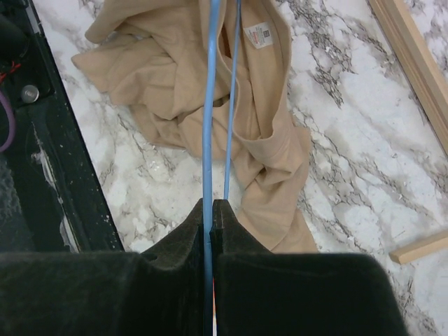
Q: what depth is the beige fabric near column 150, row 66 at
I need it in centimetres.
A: 38.3 cm
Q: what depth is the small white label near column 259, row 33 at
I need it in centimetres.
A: 31.2 cm
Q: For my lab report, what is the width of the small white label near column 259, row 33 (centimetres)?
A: 2.5 cm
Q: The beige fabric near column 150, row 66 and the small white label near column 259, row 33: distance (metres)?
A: 0.161 m
